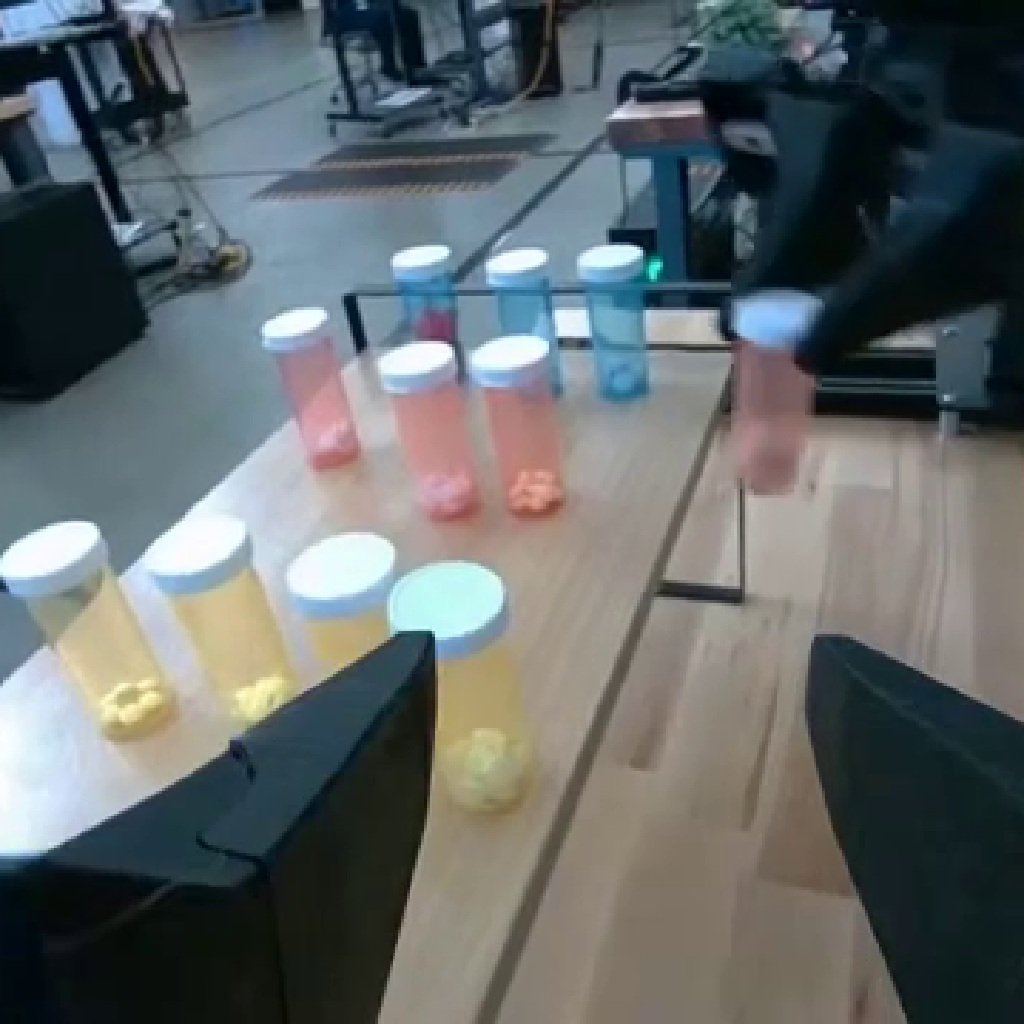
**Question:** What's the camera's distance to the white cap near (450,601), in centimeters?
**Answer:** 20.4cm

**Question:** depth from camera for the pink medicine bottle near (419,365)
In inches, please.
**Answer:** 12.5in

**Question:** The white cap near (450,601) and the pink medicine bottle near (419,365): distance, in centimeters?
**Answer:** 13.5cm

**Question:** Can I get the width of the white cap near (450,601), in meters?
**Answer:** 0.027m

